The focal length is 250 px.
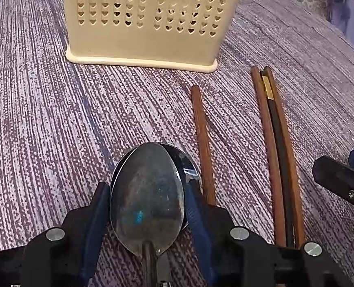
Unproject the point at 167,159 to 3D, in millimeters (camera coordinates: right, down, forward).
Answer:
(-4, 8, 118)

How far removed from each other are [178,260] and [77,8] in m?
0.172

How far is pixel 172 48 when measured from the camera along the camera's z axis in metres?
0.189

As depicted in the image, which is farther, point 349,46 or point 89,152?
point 349,46

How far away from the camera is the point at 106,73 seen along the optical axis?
0.601ft

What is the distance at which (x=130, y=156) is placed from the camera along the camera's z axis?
11.9 centimetres

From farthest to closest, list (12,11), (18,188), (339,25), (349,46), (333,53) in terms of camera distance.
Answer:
1. (339,25)
2. (349,46)
3. (333,53)
4. (12,11)
5. (18,188)

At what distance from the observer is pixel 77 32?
6.51 inches

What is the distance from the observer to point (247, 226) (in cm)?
13.4

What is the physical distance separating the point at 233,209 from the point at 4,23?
0.289m

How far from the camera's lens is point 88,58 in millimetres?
185

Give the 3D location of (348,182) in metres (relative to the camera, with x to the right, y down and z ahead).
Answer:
(0.097, 0.024, 0.116)

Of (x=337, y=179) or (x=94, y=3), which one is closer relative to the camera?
(x=337, y=179)

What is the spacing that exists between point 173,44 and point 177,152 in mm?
101

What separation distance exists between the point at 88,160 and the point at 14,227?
0.189 ft

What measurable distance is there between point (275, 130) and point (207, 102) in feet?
0.184

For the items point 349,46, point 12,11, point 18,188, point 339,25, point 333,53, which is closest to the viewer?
point 18,188

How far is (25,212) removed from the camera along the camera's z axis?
11.0 cm

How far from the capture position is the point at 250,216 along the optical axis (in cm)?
13.8

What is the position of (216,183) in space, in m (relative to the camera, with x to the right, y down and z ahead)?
(0.024, 0.024, 0.147)

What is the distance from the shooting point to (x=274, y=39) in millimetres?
286

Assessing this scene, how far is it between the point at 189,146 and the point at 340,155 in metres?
0.139

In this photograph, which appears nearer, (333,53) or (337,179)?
(337,179)
